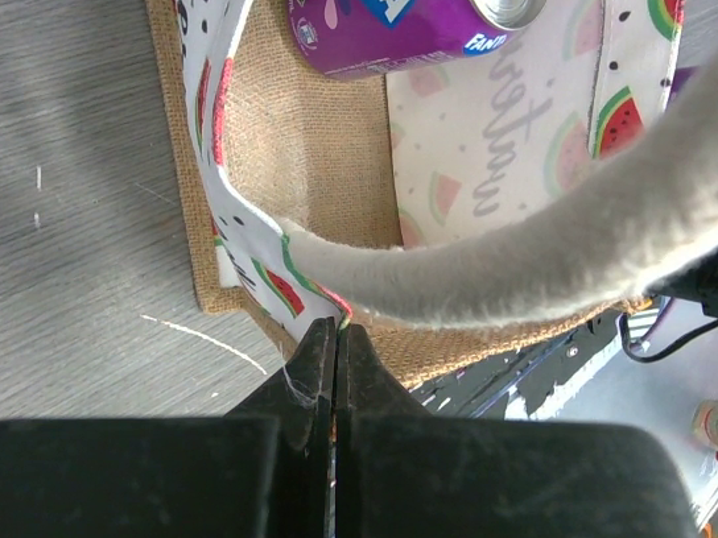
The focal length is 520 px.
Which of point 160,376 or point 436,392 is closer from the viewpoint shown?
point 160,376

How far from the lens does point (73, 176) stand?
21.4cm

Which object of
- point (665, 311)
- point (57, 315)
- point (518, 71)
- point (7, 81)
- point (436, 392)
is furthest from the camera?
point (665, 311)

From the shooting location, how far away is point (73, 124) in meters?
0.21

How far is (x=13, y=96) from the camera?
0.20 meters

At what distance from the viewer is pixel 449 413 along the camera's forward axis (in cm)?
39.4

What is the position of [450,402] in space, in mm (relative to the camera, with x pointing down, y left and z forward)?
(101, -69, 393)

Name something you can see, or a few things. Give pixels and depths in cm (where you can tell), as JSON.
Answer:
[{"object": "burlap wall", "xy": [314, 152], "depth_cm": 28.1}, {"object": "cream handle", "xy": [552, 244]}]

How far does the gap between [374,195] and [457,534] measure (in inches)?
11.13

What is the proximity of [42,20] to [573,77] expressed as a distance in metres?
0.22

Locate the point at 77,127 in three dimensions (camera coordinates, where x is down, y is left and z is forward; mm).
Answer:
(-60, 119, 212)

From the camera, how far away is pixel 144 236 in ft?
0.78

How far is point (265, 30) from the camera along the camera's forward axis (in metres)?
0.25

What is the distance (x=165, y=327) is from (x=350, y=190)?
0.13m

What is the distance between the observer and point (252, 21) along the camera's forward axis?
0.25 m

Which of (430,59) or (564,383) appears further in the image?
(564,383)

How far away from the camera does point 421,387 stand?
0.37 m

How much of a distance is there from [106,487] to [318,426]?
0.155 feet
